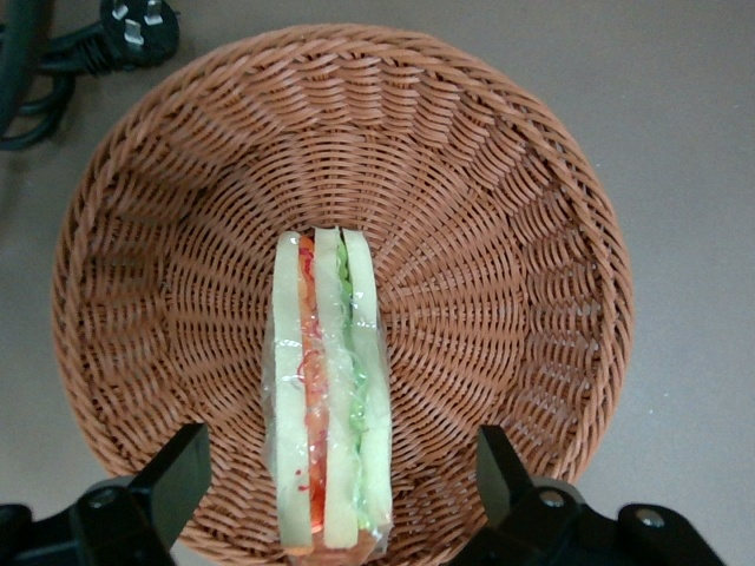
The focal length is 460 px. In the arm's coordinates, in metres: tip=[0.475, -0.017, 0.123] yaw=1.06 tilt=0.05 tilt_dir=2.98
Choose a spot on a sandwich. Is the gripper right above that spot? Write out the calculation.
Sandwich: at (325, 402)
Going straight down, the gripper lands at: (352, 407)
Gap right in the picture ~ -0.012 m
Gap up in the picture ~ 0.003 m
Picture right, in the arm's axes = (cos(yaw), sin(yaw)) = (cos(1.06), sin(1.06)) = (0.489, 0.872)
Picture up, in the arm's axes = (-sin(yaw), cos(yaw)) = (-0.872, 0.489)
Move = gap right * picture right + gap up * picture up = -0.012 * (0.489, 0.872) + 0.003 * (-0.872, 0.489) = (-0.008, -0.009) m
New position = tip + move = (0.475, -0.017) + (-0.008, -0.009) = (0.467, -0.026) m
Length of the move = sqrt((-0.008)**2 + (-0.009)**2) = 0.012 m
Lined up (within 0.02 m)? 0.012 < 0.02, so yes
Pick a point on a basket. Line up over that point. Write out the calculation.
Basket: at (496, 236)
Going straight down, the gripper lands at: (352, 407)
Gap right in the picture ~ 0.078 m
Gap up in the picture ~ 0.070 m
Picture right, in the arm's axes = (cos(yaw), sin(yaw)) = (cos(1.06), sin(1.06)) = (0.489, 0.872)
Picture up, in the arm's axes = (-sin(yaw), cos(yaw)) = (-0.872, 0.489)
Move = gap right * picture right + gap up * picture up = 0.078 * (0.489, 0.872) + 0.070 * (-0.872, 0.489) = (-0.023, 0.102) m
New position = tip + move = (0.475, -0.017) + (-0.023, 0.102) = (0.452, 0.085) m
Length of the move = sqrt((-0.023)**2 + 0.102**2) = 0.105 m
Lined up already (within 0.02 m)? 0.105 >= 0.02, so no
